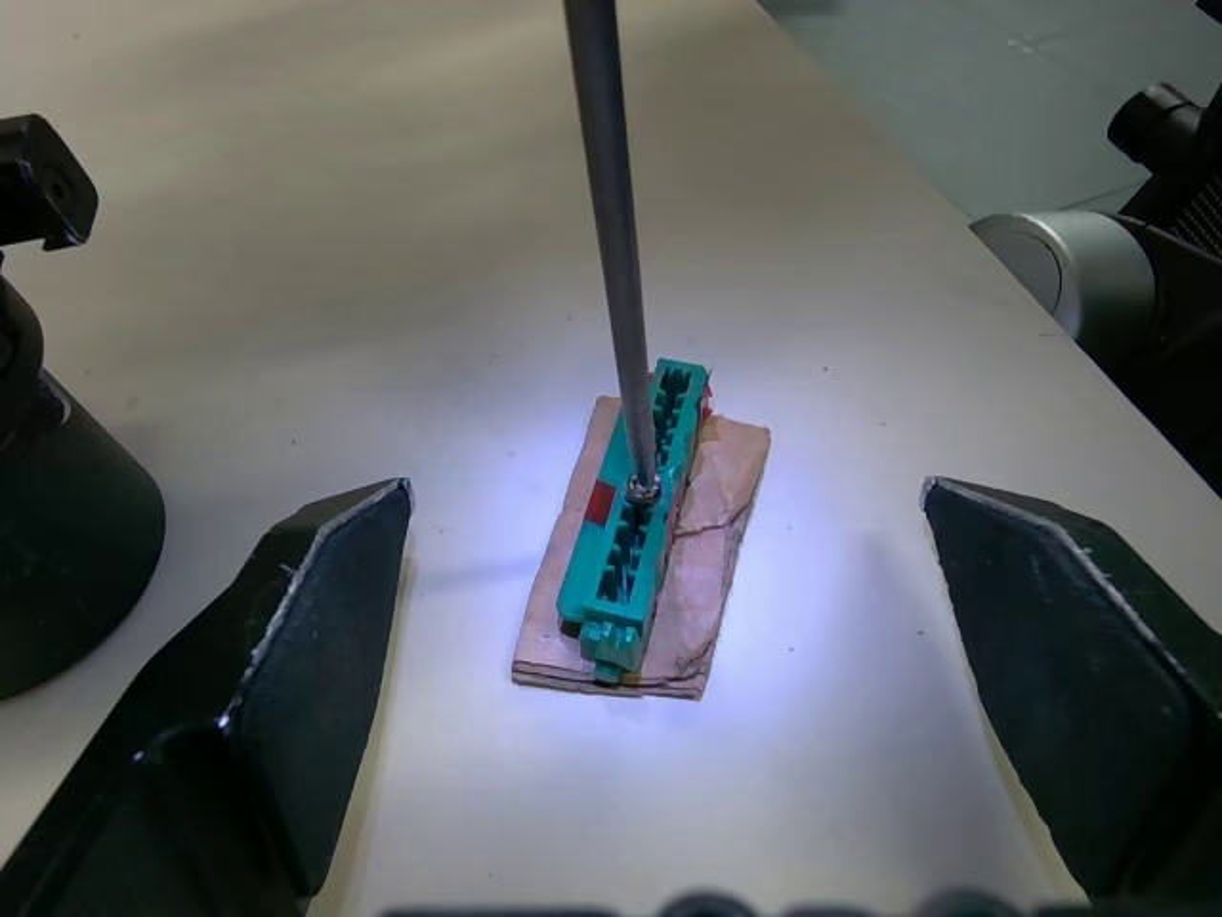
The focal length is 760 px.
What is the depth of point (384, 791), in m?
0.097
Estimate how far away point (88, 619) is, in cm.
10.5
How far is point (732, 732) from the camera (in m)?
0.099
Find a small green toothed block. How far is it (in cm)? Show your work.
Pixel: (617, 564)
Edges: (586, 507), (673, 529)
Span in the image = sqrt((673 - 586)^2 + (529 - 507)^2) = 90 px
True span ≈ 1.2 cm
Depth = focal length * true span / span in the image = 760 * 1.2 / 90 = 10.1 cm
